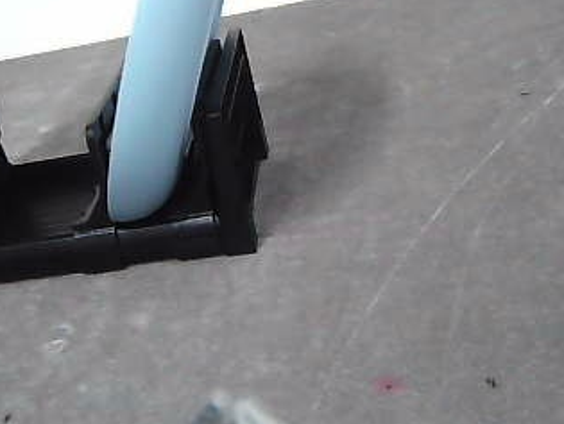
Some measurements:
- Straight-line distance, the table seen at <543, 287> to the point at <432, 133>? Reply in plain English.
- That's roughly 0.159 m.
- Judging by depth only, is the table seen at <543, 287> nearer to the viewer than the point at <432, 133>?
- yes
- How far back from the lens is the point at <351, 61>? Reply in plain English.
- The camera is 0.594 m from the point at <351, 61>.
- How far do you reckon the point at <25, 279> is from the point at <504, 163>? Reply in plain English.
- About 0.257 m.
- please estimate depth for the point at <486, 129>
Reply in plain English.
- It's 0.463 m away.
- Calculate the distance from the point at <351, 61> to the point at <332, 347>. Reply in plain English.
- They're about 0.313 m apart.
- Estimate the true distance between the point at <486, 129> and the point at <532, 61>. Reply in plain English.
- Estimated: 0.093 m.
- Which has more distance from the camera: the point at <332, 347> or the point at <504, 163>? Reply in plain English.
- The farther one is the point at <504, 163>.
